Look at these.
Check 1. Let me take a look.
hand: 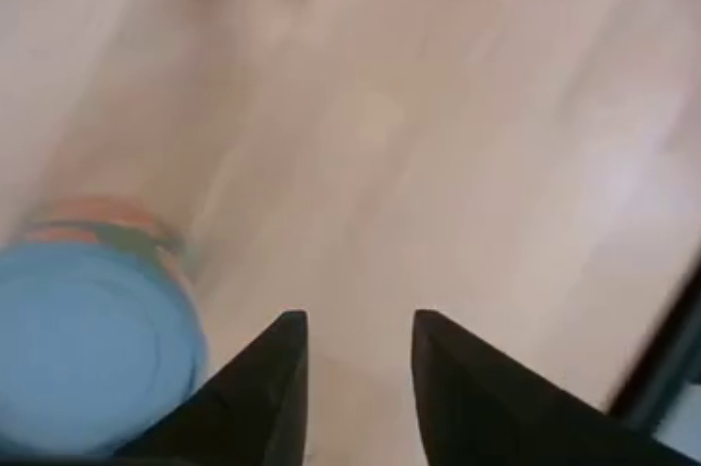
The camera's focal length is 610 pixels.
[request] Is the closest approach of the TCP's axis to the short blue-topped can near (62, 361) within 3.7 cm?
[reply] No.
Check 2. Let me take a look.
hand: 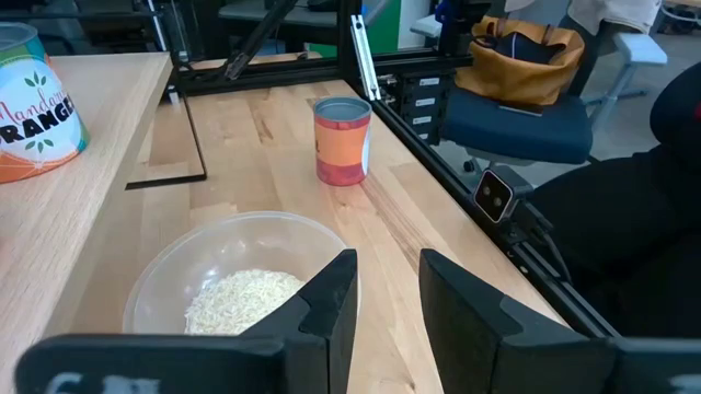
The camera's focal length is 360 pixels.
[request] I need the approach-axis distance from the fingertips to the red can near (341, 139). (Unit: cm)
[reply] 33.0 cm.
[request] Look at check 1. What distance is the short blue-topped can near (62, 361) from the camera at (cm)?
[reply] 13.5 cm.
